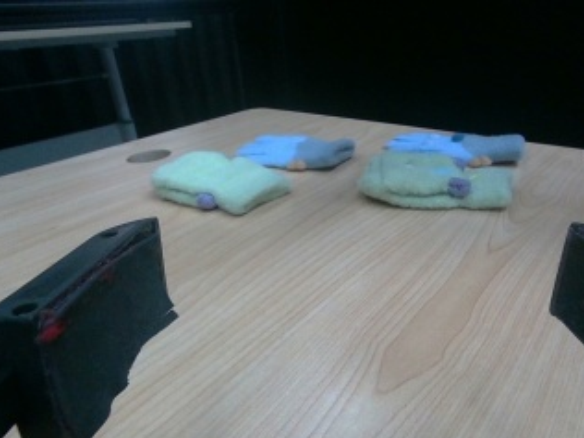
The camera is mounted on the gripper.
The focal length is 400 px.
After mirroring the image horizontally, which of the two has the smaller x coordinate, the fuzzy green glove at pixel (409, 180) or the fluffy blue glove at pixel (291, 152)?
The fuzzy green glove
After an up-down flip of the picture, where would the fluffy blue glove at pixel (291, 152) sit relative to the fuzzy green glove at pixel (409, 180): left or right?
Left
